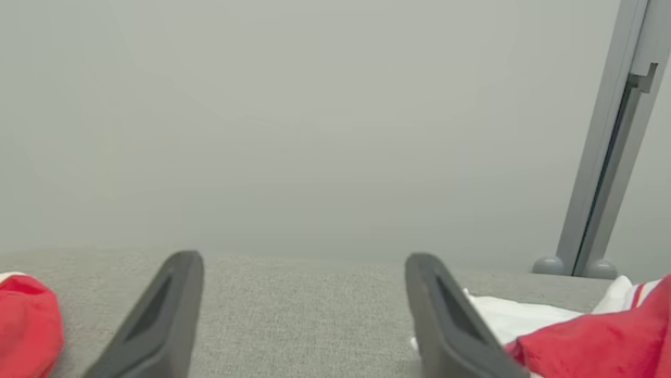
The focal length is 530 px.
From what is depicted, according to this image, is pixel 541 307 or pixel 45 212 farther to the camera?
pixel 45 212

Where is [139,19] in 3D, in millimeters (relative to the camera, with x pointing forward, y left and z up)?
(668, 243, 209)

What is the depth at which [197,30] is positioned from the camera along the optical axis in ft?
2.191

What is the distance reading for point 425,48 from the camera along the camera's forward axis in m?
0.653

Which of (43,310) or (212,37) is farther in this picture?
(212,37)

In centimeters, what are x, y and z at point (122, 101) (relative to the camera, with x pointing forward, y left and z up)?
(70.8, 28.4, 11.5)

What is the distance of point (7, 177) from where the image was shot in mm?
763

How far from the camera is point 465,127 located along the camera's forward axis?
2.233ft

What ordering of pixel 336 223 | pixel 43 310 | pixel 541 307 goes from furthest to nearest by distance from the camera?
pixel 336 223, pixel 541 307, pixel 43 310

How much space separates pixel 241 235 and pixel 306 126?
0.188m

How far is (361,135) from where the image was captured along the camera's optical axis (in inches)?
27.42

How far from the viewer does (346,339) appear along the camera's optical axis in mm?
332

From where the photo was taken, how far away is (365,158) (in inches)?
27.81

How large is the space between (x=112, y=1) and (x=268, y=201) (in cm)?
31.8

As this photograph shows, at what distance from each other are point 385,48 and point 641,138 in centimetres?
33.4

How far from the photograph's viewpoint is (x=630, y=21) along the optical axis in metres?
0.626

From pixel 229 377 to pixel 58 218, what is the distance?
609 mm

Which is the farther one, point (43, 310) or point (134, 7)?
point (134, 7)

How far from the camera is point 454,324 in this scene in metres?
0.087

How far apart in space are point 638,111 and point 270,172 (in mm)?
465

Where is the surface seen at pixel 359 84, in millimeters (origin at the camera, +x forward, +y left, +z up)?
(674, -29, 128)

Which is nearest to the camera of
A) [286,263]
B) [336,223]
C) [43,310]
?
[43,310]

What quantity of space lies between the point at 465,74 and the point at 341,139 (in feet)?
0.561
